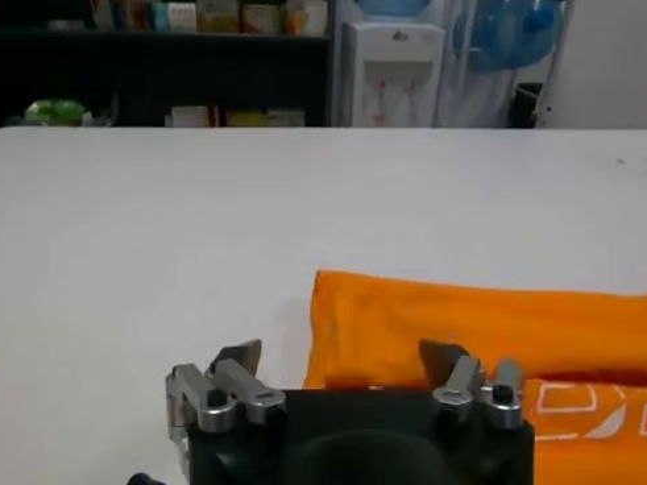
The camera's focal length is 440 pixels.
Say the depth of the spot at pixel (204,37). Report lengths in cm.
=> approximately 145.2 centimeters
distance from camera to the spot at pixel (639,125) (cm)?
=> approximately 203.2 centimeters
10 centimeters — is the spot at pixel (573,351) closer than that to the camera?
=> no
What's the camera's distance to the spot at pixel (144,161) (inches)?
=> approximately 20.9 inches
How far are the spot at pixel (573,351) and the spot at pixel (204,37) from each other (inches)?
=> approximately 59.7 inches
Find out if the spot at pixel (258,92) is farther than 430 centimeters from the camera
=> no
